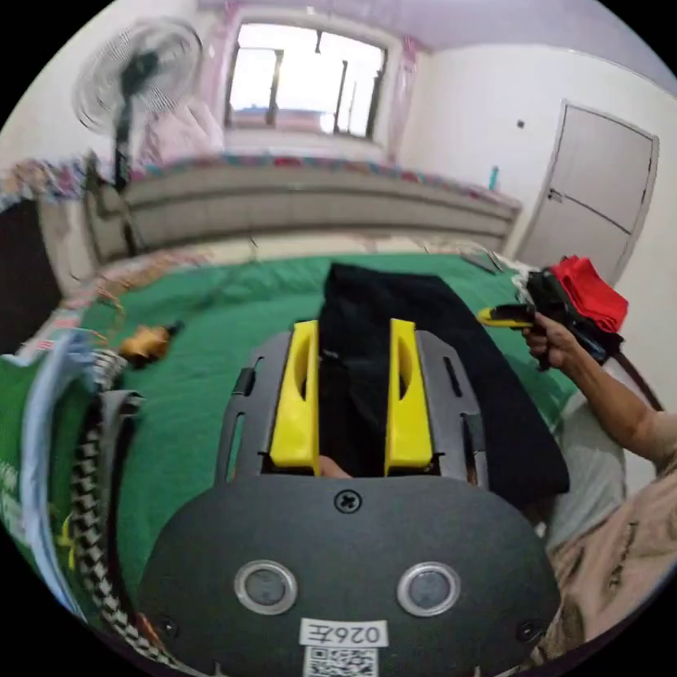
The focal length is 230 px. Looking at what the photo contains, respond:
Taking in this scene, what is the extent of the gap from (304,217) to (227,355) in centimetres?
126.9

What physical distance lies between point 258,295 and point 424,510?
655 mm

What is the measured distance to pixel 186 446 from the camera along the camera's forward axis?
309 millimetres

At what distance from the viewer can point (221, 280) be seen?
64.0cm

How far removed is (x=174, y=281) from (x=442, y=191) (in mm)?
2062

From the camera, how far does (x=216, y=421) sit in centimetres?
35.2

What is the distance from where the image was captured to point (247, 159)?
3.316 ft

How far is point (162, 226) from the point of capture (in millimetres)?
1064

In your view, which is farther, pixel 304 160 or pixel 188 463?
pixel 304 160

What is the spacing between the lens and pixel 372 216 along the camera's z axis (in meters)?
1.570

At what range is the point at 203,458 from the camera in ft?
0.994

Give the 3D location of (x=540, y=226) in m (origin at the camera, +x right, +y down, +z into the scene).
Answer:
(2.482, -1.365, 1.907)

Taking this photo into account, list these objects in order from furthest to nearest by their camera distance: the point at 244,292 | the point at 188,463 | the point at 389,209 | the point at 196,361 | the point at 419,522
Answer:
the point at 389,209
the point at 244,292
the point at 196,361
the point at 188,463
the point at 419,522

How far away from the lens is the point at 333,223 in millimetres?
1504

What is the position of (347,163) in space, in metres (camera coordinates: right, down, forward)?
(0.038, -1.133, 1.220)

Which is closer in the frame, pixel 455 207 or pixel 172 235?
pixel 172 235

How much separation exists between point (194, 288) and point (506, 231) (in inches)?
135.45

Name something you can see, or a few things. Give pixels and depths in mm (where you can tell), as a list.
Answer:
- black pants (505, 409)
- green bed (197, 377): 409 mm
